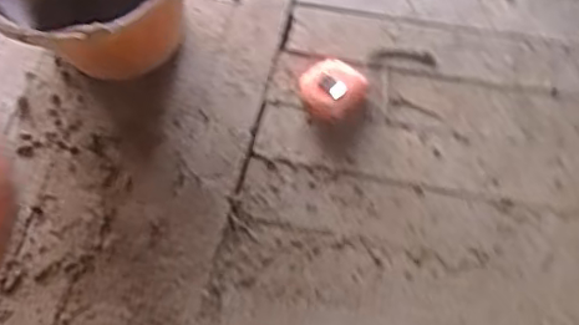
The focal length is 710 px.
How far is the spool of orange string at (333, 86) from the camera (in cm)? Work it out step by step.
Endpoints: (297, 89), (369, 89)
Physical size ≈ 8.8 cm
Apparent size = 369 - 297 = 72 px
Distance = focal length · physical size / apparent size = 710 · 8.8 / 72 = 86.8 cm
